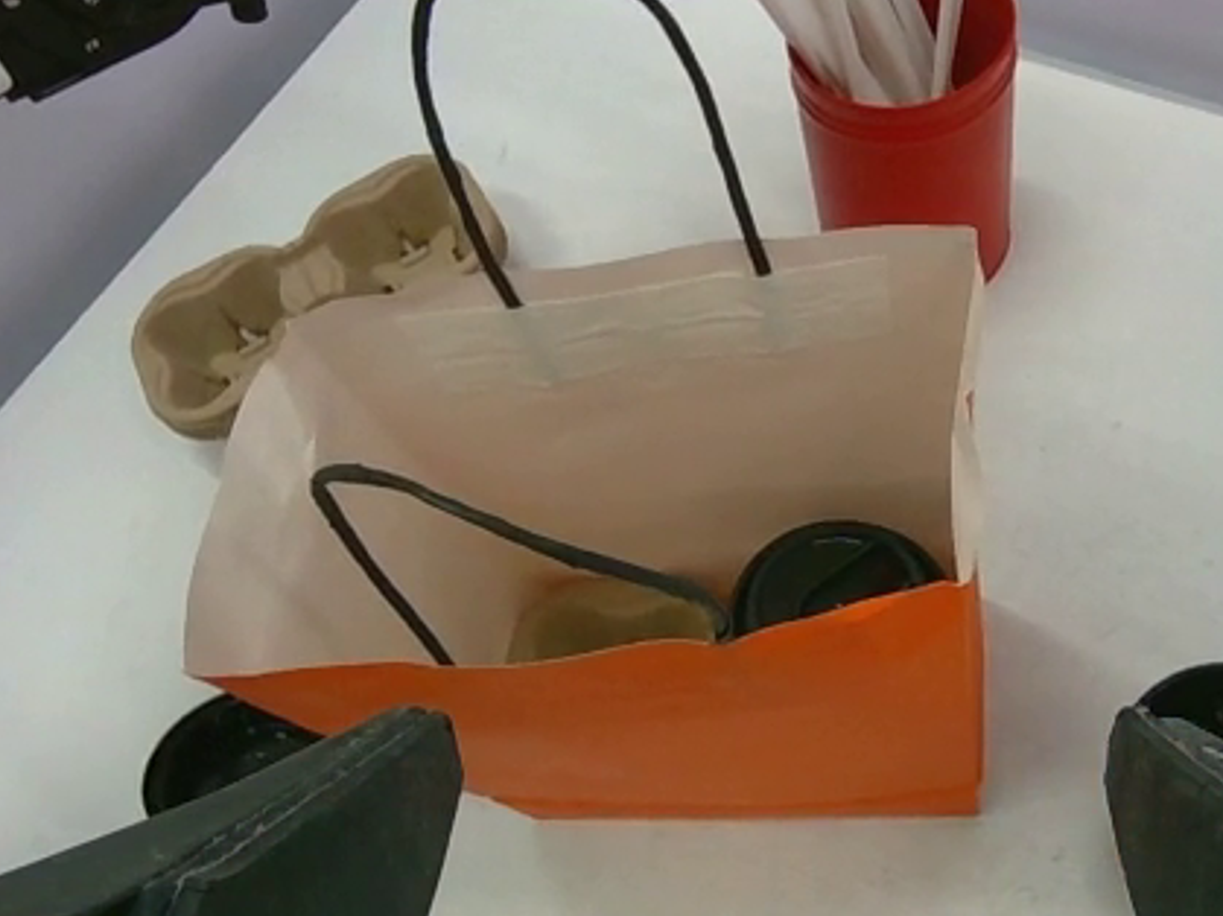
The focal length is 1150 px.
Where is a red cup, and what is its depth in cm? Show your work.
Location: (894, 164)
Endpoints: (801, 111), (1011, 120)
Size in pixels = sqrt((1011 - 801)^2 + (120 - 111)^2) = 210 px
Physical size: about 9.9 cm
Distance = focal length * physical size / size in pixels = 1150 * 9.9 / 210 = 54.2 cm
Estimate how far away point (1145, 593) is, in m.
0.55
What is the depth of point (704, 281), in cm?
34.3
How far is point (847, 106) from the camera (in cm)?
51.1
